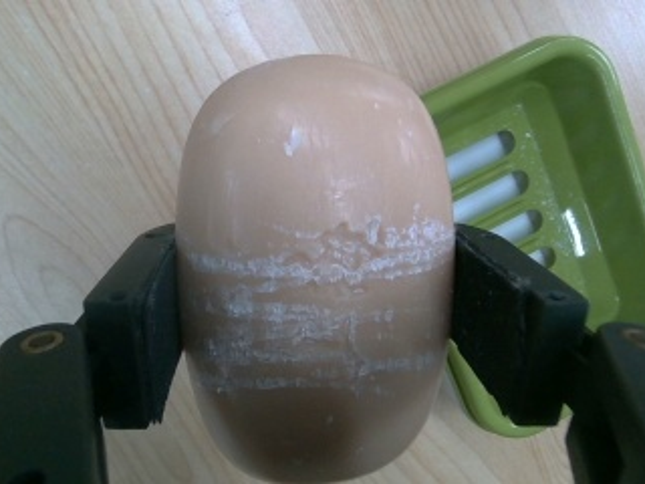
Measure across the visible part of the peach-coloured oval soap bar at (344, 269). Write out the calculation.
True size: about 5.2 cm
Edge pixels: (178, 269), (450, 269)
Apparent size = 450 - 178 = 272 px
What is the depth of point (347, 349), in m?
0.08
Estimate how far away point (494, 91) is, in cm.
14.6
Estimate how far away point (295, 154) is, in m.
0.07
